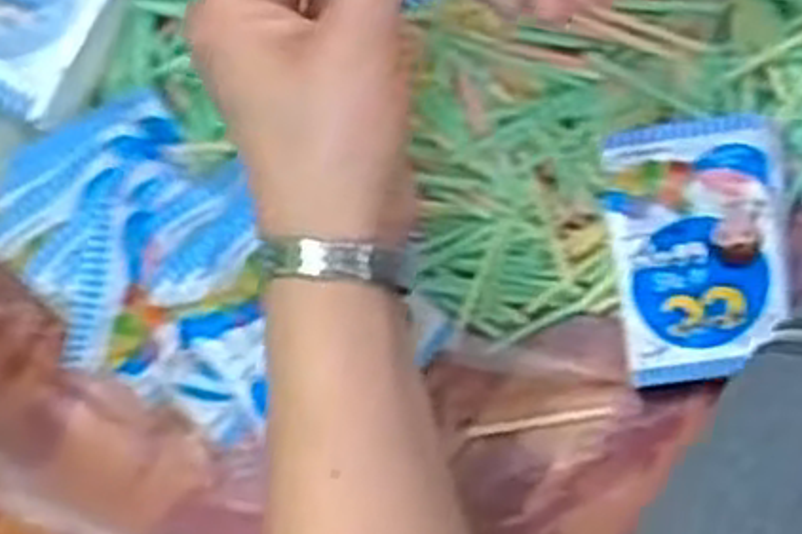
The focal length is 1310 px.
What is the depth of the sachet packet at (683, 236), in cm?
54.7
